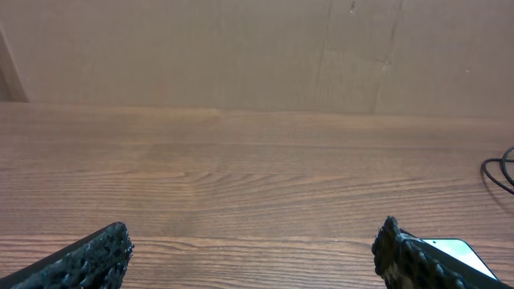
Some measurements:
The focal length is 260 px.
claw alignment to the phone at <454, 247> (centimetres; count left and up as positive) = -22, -16
